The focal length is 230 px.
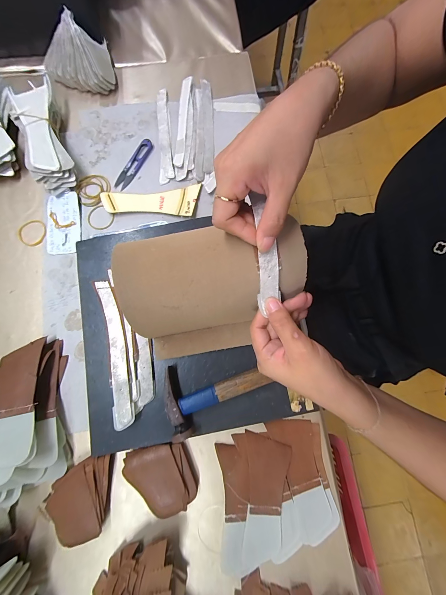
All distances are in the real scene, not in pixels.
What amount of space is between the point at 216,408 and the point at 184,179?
0.364 m

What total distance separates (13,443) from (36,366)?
0.087 m

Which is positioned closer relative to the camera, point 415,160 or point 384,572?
point 415,160

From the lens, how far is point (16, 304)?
0.352m

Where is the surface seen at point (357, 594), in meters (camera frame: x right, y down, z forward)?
(0.172, 0.379, 0.296)

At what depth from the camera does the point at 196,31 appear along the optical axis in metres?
0.460

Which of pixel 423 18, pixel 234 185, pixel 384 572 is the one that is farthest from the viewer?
pixel 384 572

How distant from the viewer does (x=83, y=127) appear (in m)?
0.412

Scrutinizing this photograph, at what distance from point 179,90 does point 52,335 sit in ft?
1.612

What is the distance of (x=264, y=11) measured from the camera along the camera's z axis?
0.736m

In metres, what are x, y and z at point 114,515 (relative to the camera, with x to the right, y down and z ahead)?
(-0.142, 0.286, 0.304)

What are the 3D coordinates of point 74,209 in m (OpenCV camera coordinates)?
(-0.243, -0.144, 0.378)

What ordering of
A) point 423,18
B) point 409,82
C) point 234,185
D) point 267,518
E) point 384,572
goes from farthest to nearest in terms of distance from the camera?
1. point 384,572
2. point 267,518
3. point 409,82
4. point 423,18
5. point 234,185

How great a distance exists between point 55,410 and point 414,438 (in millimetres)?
421

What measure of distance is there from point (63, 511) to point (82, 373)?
0.160 meters

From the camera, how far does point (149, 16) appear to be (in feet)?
1.533

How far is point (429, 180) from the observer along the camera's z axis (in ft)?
0.674

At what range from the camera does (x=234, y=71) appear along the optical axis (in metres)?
0.465

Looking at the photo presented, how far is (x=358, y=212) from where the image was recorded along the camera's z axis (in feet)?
3.942

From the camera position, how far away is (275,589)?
11.46 inches

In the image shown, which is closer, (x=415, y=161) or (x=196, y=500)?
(x=415, y=161)

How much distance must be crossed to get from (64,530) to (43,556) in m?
0.056

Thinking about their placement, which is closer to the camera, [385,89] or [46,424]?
[385,89]
